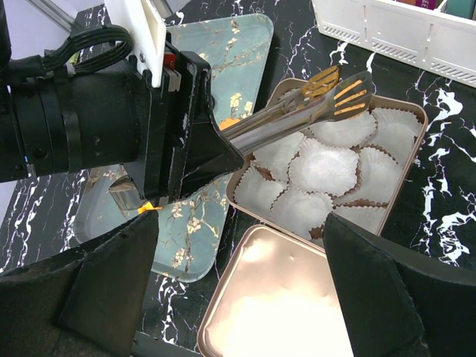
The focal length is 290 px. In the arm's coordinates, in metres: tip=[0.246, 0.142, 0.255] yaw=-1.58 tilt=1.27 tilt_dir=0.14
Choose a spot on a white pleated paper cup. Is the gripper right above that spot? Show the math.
White pleated paper cup: at (324, 169)
Spot straight below the gripper: (325, 260)
Offset right in the picture ≈ 0.015 m
Offset up in the picture ≈ 0.107 m
Picture right, in the arm's axes = (cos(yaw), sin(yaw)) = (cos(-1.58), sin(-1.58)) = (-0.009, -1.000)
Picture up, in the arm's axes = (-sin(yaw), cos(yaw)) = (1.000, -0.009)
Move = offset right · picture right + offset up · picture up = 0.015 · (-0.009, -1.000) + 0.107 · (1.000, -0.009) = (0.107, -0.016) m
Target = tip + move = (0.246, 0.142) + (0.107, -0.016) = (0.353, 0.126) m
Length of the move = √(0.107² + (-0.016)²) = 0.108 m
Lined up (within 0.02 m)? 0.108 ≥ 0.02, so no
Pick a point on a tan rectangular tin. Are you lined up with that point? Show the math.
Tan rectangular tin: at (275, 306)
Spot straight below the gripper: (325, 260)
Offset right in the picture ≈ -0.067 m
Offset up in the picture ≈ -0.053 m
Picture right, in the arm's axes = (cos(yaw), sin(yaw)) = (cos(-1.58), sin(-1.58)) = (-0.009, -1.000)
Picture up, in the arm's axes = (-sin(yaw), cos(yaw)) = (1.000, -0.009)
Move = offset right · picture right + offset up · picture up = -0.067 · (-0.009, -1.000) + (-0.053) · (1.000, -0.009) = (-0.052, 0.067) m
Target = tip + move = (0.246, 0.142) + (-0.052, 0.067) = (0.194, 0.209) m
Length of the move = √((-0.052)² + 0.067²) = 0.085 m
Lined up (within 0.02 m)? 0.085 ≥ 0.02, so no
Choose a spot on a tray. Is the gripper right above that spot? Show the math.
Tray: at (233, 44)
Spot straight below the gripper: (325, 260)
Offset right in the picture ≈ -0.111 m
Offset up in the picture ≈ 0.371 m
Picture right, in the arm's axes = (cos(yaw), sin(yaw)) = (cos(-1.58), sin(-1.58)) = (-0.009, -1.000)
Picture up, in the arm's axes = (-sin(yaw), cos(yaw)) = (1.000, -0.009)
Move = offset right · picture right + offset up · picture up = -0.111 · (-0.009, -1.000) + 0.371 · (1.000, -0.009) = (0.372, 0.108) m
Target = tip + move = (0.246, 0.142) + (0.372, 0.108) = (0.618, 0.250) m
Length of the move = √(0.372² + 0.108²) = 0.387 m
Lined up (within 0.02 m)? 0.387 ≥ 0.02, so no
